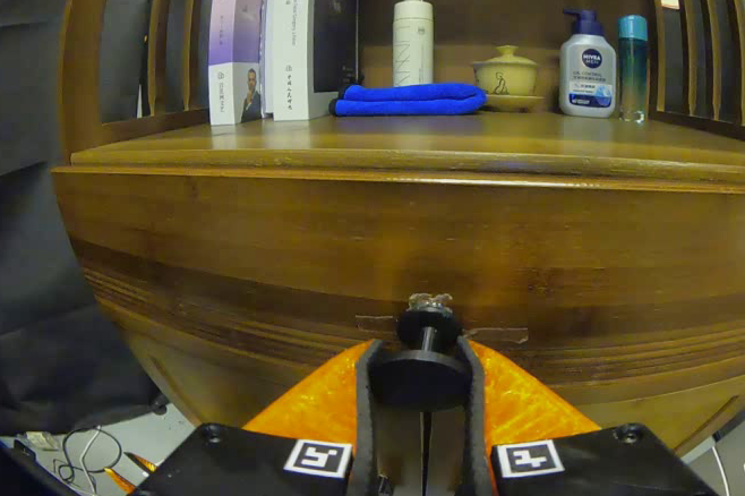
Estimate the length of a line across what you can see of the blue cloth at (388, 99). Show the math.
True size ~ 13.5 cm
Endpoints: (334, 101), (483, 97)
Apparent size = sqrt((483 - 334)**2 + (101 - 97)**2) = 149 px
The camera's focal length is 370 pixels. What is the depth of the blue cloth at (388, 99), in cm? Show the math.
Distance from the camera = focal length * true size / apparent size = 370 * 13.5 / 149 = 33.5 cm
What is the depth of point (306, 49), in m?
0.279
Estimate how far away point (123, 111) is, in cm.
57.5
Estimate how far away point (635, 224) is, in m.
0.135
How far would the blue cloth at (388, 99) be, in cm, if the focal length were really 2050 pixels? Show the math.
Distance from the camera = focal length * true size / apparent size = 2050 * 13.5 / 149 = 185.7 cm
